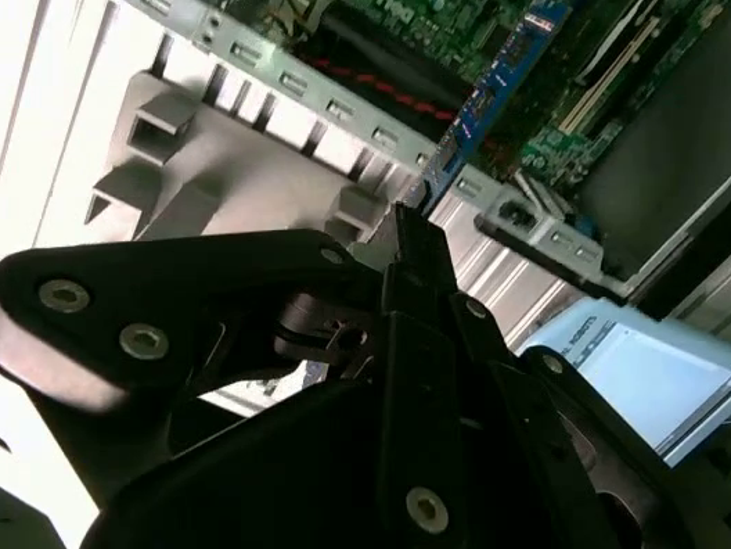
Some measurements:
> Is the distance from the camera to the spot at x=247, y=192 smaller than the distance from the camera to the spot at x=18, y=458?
no
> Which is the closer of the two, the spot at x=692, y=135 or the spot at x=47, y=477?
the spot at x=47, y=477
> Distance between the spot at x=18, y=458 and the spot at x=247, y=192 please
around 36.4 cm
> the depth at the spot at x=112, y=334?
around 7.3 cm
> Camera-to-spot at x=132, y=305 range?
around 8.0 cm
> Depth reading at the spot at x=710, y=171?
around 26.7 cm
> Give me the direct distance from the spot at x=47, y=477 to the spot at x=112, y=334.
around 2.1 cm
